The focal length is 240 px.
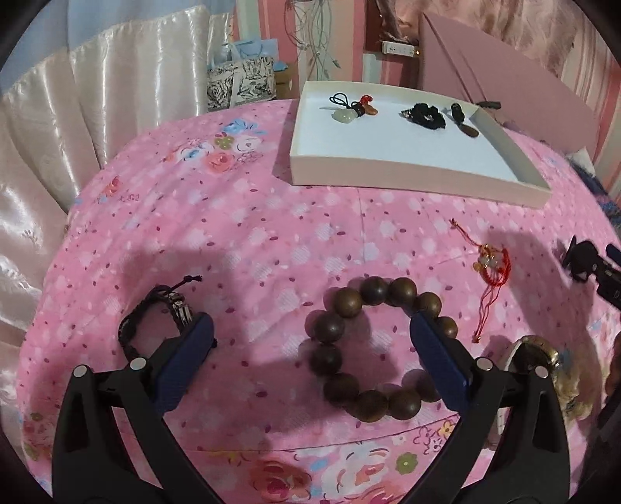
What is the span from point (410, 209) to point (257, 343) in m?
0.17

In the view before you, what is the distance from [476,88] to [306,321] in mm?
1256

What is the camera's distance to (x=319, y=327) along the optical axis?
0.13 meters

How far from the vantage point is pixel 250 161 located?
241 millimetres

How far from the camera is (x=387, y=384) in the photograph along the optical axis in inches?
4.71

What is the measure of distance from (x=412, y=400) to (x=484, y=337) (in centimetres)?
7.6

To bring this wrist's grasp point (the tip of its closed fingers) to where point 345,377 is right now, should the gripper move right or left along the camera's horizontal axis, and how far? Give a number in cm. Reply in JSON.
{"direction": "right", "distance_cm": 1.9}

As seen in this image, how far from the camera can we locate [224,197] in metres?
0.21

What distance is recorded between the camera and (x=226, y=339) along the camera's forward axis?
0.451 feet

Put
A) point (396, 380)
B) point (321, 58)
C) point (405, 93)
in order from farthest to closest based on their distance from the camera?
point (321, 58) > point (405, 93) > point (396, 380)

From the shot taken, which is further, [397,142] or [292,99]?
[292,99]

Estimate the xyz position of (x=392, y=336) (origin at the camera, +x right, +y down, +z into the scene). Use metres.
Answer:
(0.052, 0.056, 0.137)

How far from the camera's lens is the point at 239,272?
167 mm

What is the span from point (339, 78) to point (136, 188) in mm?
1014

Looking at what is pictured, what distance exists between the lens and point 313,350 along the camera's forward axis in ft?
0.44

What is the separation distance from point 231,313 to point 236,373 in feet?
0.13

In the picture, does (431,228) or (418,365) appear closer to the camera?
(418,365)

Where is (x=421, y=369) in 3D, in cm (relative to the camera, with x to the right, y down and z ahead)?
(6.9, 7.6, 12.2)

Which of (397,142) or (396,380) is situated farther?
(397,142)

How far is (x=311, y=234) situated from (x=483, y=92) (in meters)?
1.24

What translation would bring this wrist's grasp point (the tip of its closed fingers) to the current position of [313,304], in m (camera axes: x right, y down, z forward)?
(0.002, 0.002, 0.022)

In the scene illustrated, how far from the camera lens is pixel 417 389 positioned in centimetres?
11.0

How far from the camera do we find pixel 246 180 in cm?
22.0

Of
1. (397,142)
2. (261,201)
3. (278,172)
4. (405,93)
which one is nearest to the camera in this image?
(261,201)

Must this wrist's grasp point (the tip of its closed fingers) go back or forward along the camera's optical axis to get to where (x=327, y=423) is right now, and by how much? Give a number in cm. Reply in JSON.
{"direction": "back", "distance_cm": 2.3}

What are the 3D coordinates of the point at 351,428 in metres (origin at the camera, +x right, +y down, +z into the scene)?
(0.023, 0.102, 0.105)

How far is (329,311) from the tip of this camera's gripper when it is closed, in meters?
0.01
